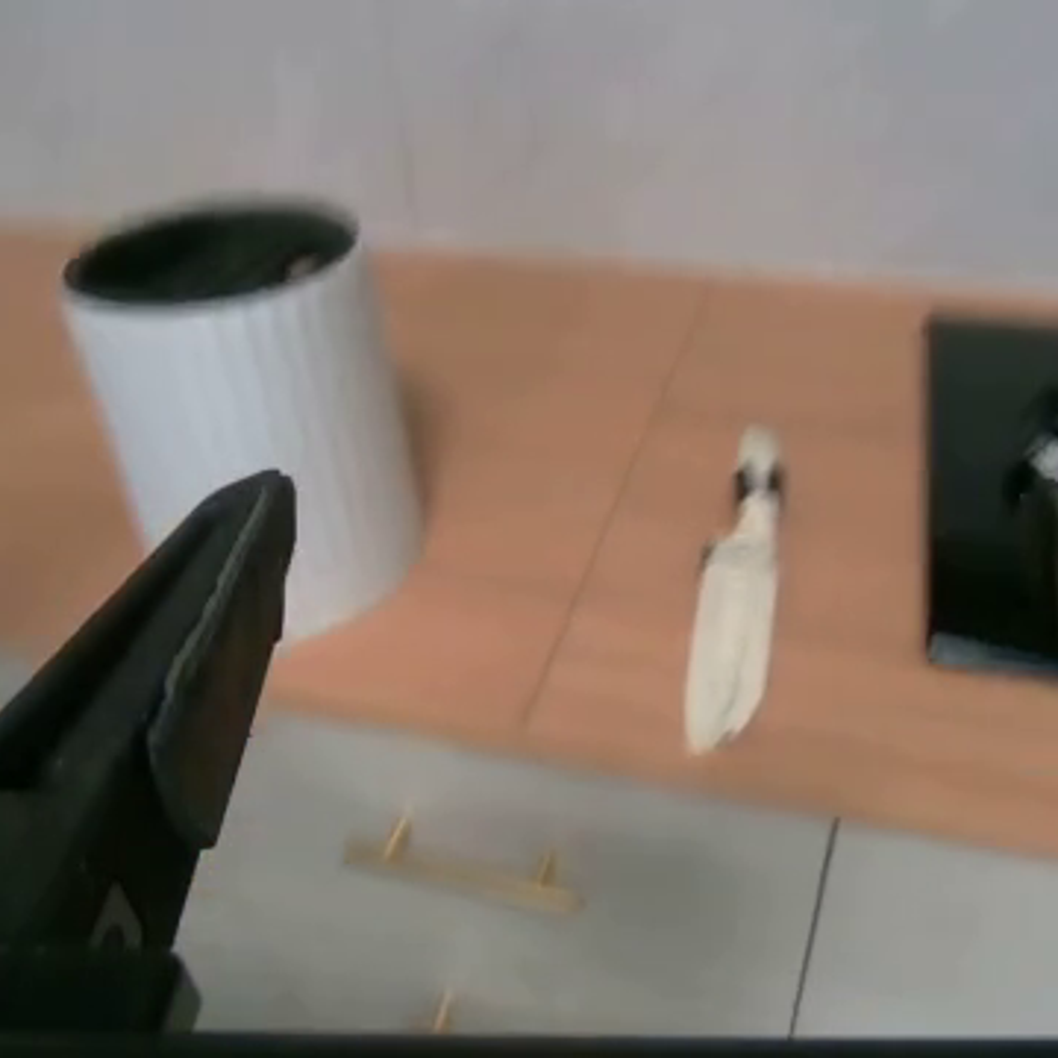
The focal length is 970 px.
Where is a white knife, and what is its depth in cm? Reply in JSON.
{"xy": [730, 648], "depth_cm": 49.1}
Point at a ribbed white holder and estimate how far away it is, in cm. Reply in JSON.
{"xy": [274, 295], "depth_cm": 42.8}
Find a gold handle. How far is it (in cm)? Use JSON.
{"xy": [383, 856], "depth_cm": 60.1}
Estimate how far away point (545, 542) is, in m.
0.58
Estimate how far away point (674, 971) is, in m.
0.63
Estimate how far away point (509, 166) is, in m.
0.91
